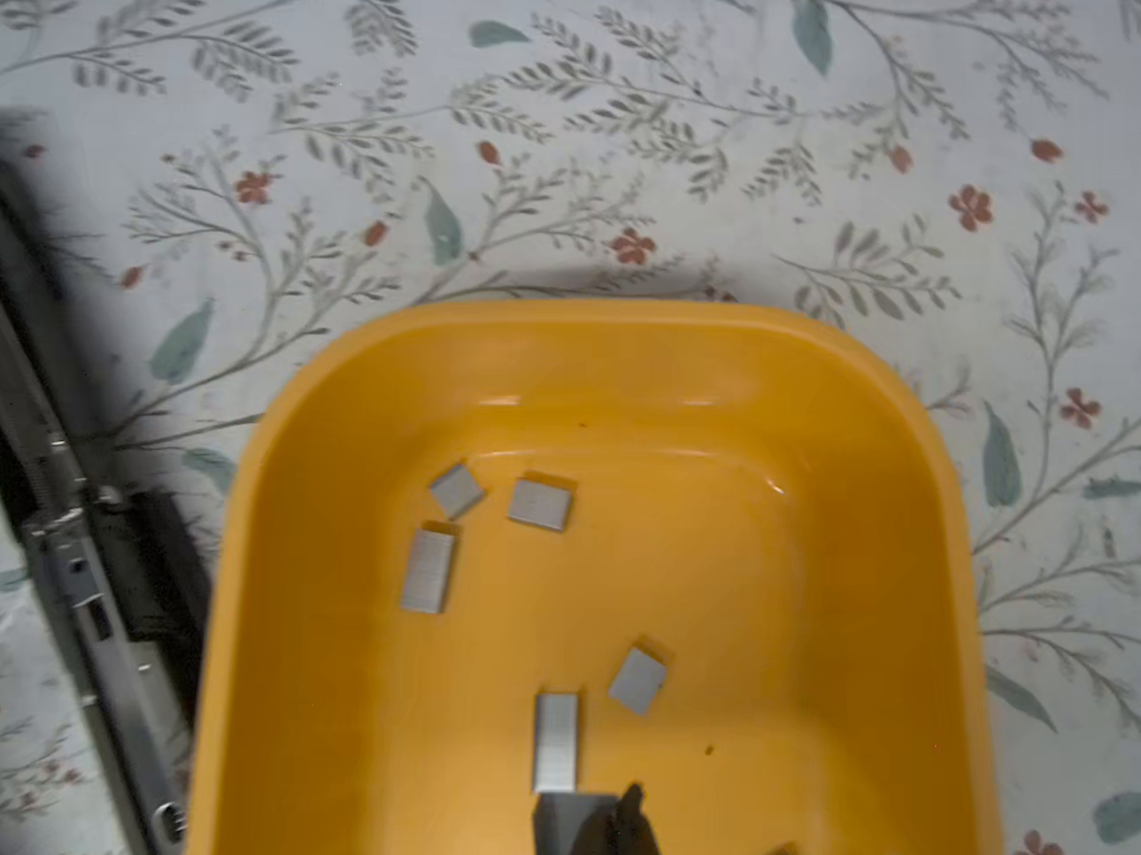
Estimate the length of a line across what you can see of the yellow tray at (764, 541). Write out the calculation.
True span ≈ 16.6 cm
Edge pixels: (205, 676), (982, 676)
Span in pixels = 982 − 205 = 777 px
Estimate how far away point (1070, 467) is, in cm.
20.6
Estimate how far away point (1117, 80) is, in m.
0.235
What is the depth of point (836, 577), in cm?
18.4
